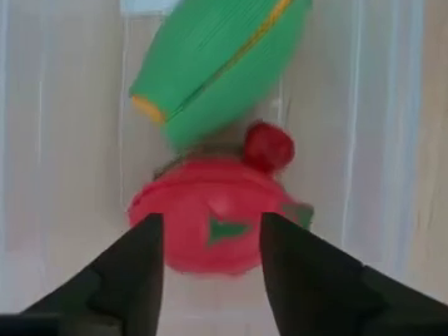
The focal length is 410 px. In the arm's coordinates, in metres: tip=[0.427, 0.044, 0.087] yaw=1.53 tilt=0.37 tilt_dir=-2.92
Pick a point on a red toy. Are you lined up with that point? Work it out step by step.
Red toy: pixel (212, 194)
Spot straight below the gripper: (221, 209)
Gap right in the picture ≈ -0.003 m
Gap up in the picture ≈ 0.006 m
Picture right, in the arm's axes = (cos(yaw), sin(yaw)) = (cos(1.53), sin(1.53)) = (0.041, 0.999)
Picture up, in the arm's axes = (-sin(yaw), cos(yaw)) = (-0.999, 0.041)
Move = gap right × picture right + gap up × picture up = -0.003 × (0.041, 0.999) + 0.006 × (-0.999, 0.041) = (-0.006, -0.003) m
Target = tip + move = (0.427, 0.044) + (-0.006, -0.003) = (0.421, 0.041) m
Length of the move = √((-0.006)² + (-0.003)²) = 0.007 m
Lined up (within 0.02 m)? 0.007 < 0.02, so yes
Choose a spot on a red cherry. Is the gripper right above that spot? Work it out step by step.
Red cherry: pixel (267, 139)
Spot straight below the gripper: (221, 209)
Gap right in the picture ≈ 0.019 m
Gap up in the picture ≈ 0.027 m
Picture right, in the arm's axes = (cos(yaw), sin(yaw)) = (cos(1.53), sin(1.53)) = (0.041, 0.999)
Picture up, in the arm's axes = (-sin(yaw), cos(yaw)) = (-0.999, 0.041)
Move = gap right × picture right + gap up × picture up = 0.019 × (0.041, 0.999) + 0.027 × (-0.999, 0.041) = (-0.026, 0.020) m
Target = tip + move = (0.427, 0.044) + (-0.026, 0.020) = (0.401, 0.064) m
Length of the move = √((-0.026)² + 0.020²) = 0.033 m
Lined up (within 0.02 m)? 0.033 ≥ 0.02, so no
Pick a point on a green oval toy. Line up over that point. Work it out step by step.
Green oval toy: pixel (220, 52)
Spot straight below the gripper: (221, 209)
Gap right in the picture ≈ 0.000 m
Gap up in the picture ≈ 0.058 m
Picture right, in the arm's axes = (cos(yaw), sin(yaw)) = (cos(1.53), sin(1.53)) = (0.041, 0.999)
Picture up, in the arm's axes = (-sin(yaw), cos(yaw)) = (-0.999, 0.041)
Move = gap right × picture right + gap up × picture up = 0.000 × (0.041, 0.999) + 0.058 × (-0.999, 0.041) = (-0.058, 0.002) m
Target = tip + move = (0.427, 0.044) + (-0.058, 0.002) = (0.369, 0.046) m
Length of the move = √((-0.058)² + 0.002²) = 0.058 m
Already lined up (within 0.02 m)? 0.058 ≥ 0.02, so no
